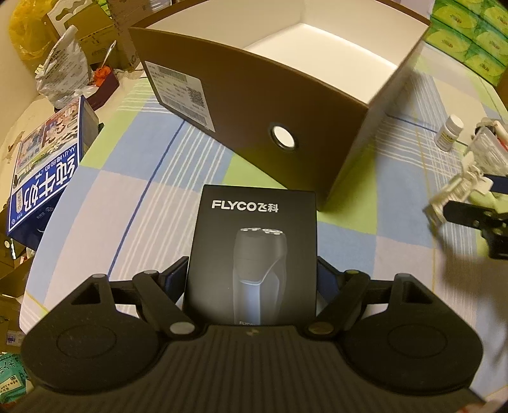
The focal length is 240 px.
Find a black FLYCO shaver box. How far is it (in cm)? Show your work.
Location: (254, 255)
Opposite edges: (191, 253), (316, 259)
Apparent size = √((316 - 191)² + (259 - 253)²) = 125 px
Physical size ≈ 7.4 cm
Distance from the camera = focal length · physical size / apparent size = 240 · 7.4 / 125 = 14.2 cm
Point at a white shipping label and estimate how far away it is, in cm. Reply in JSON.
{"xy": [180, 91], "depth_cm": 20.7}
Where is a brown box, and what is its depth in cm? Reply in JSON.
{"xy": [316, 69], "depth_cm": 29.8}
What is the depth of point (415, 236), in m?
0.188
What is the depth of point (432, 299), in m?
0.062
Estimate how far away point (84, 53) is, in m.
0.712
